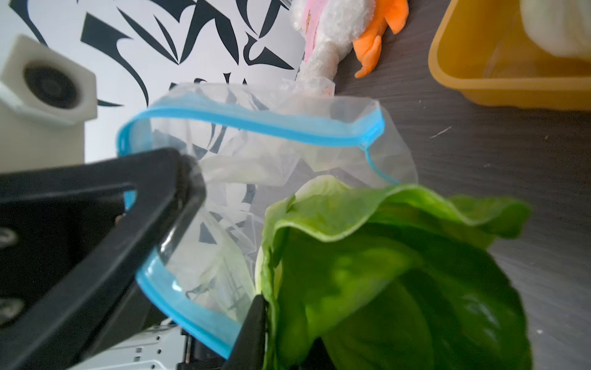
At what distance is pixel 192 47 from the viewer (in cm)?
52.4

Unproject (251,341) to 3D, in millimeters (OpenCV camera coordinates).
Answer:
(-11, 46, 66)

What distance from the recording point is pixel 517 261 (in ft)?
0.585

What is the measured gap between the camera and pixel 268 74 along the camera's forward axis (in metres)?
0.630

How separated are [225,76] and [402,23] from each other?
43.5 centimetres

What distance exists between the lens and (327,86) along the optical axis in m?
0.377

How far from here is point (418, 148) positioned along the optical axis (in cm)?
26.8

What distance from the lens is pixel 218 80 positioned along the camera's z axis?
571mm

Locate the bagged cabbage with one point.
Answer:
(383, 272)

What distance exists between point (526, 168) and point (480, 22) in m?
0.145

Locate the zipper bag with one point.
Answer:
[288, 150]

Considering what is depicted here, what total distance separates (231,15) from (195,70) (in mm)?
166

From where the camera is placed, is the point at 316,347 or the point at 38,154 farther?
the point at 38,154

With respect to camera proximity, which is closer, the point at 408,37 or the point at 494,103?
the point at 494,103

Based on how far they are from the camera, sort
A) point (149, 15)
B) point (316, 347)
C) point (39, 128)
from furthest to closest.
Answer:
1. point (149, 15)
2. point (39, 128)
3. point (316, 347)

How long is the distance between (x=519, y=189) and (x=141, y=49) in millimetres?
681

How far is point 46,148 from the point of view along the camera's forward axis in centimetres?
10.5

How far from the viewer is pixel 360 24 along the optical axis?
296mm

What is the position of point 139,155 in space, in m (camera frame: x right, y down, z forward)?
(-0.044, -0.009, 0.063)
